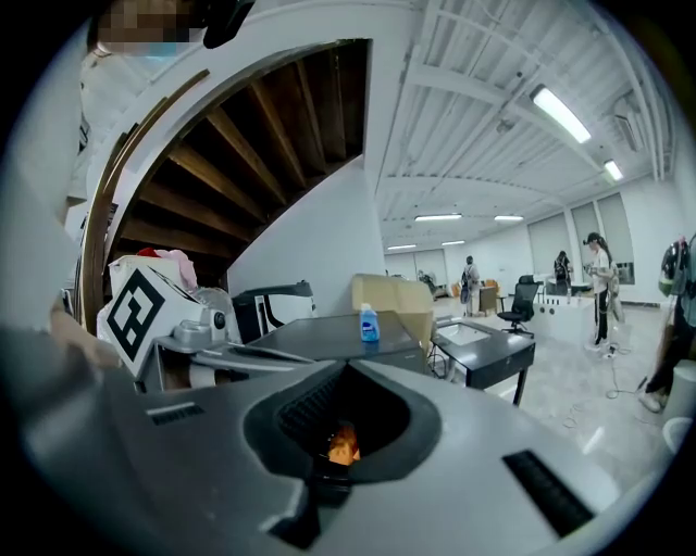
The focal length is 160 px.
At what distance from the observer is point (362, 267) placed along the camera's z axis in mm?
1638

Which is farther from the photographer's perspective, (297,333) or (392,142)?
(392,142)

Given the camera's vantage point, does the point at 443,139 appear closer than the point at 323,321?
No

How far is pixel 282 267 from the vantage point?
151.9 cm

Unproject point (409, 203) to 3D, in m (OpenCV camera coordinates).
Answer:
(1.216, -1.581, 3.129)

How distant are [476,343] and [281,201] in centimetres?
194.7

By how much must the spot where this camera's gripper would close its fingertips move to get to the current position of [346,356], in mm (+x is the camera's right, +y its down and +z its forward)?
(-4, 134, 266)

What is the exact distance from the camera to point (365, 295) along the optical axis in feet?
3.359

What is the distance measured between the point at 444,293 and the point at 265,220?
4821mm

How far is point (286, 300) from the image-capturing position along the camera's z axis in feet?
3.682

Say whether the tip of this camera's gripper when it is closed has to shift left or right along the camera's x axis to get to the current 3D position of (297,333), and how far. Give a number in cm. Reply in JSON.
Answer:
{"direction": "left", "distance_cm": 20.6}

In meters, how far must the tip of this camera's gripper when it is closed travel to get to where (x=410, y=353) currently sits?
0.325

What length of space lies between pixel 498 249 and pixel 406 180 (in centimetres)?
403.4

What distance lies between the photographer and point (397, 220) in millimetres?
3877

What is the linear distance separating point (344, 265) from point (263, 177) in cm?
104.6

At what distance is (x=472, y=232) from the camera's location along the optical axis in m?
4.084

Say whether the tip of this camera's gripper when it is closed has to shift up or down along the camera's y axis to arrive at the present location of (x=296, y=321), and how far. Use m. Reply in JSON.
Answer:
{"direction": "down", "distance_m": 0.180}

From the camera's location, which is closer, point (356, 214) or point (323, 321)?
point (323, 321)

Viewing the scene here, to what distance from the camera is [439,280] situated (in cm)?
451.1

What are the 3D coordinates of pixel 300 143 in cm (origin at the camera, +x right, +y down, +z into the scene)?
(-41.1, -110.7, 107.9)

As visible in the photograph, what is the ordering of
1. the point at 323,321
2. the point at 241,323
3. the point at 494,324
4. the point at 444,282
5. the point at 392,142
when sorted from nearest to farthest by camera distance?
the point at 323,321 → the point at 241,323 → the point at 392,142 → the point at 494,324 → the point at 444,282

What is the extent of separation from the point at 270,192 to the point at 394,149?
153.3cm

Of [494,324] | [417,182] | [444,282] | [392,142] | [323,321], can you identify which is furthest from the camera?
[444,282]

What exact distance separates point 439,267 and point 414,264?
0.840 metres

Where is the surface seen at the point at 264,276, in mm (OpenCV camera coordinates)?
(-849, -28, 1502)

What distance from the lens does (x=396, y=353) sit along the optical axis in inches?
14.37

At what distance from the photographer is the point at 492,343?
0.756 m
